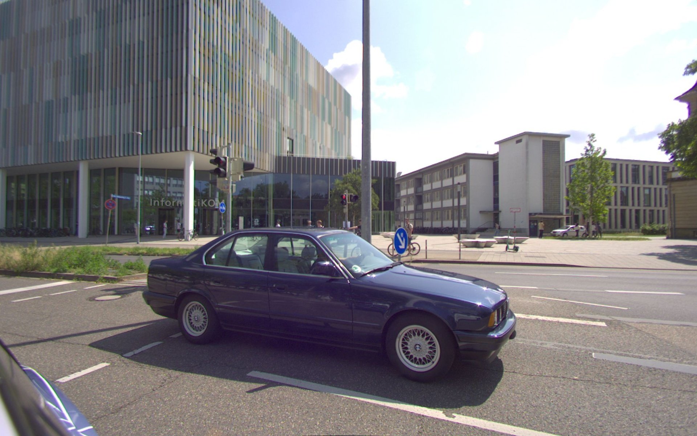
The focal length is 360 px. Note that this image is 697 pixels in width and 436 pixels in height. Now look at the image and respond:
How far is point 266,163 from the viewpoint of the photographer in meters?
45.0

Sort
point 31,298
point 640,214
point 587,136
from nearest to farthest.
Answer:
point 31,298 → point 587,136 → point 640,214

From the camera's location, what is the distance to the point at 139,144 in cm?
3513

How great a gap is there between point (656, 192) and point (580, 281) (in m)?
74.4

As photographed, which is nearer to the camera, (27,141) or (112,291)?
(112,291)

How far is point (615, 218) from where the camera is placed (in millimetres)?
62355

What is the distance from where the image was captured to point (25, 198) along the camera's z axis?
158ft

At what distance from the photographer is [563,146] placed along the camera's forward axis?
155ft

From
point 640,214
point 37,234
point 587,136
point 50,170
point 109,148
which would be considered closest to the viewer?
point 587,136

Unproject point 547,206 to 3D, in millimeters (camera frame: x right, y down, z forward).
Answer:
(26499, -1294, 46864)

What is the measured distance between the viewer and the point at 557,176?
47320 millimetres

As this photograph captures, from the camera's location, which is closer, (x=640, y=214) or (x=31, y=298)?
(x=31, y=298)

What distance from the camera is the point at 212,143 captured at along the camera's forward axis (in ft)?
118

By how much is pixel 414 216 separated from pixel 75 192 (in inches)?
2067

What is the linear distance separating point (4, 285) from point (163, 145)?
27859mm

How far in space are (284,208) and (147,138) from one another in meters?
17.7

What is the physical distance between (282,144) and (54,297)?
42582 mm

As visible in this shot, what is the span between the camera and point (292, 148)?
5195 centimetres

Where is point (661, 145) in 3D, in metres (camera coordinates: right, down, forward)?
(18.46, -4.00, 21.02)

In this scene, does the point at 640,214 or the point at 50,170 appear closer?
the point at 50,170

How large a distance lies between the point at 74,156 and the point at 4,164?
39.4 ft

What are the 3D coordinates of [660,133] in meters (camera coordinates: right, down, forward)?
(18.25, -4.64, 20.81)

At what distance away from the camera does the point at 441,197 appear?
2310 inches
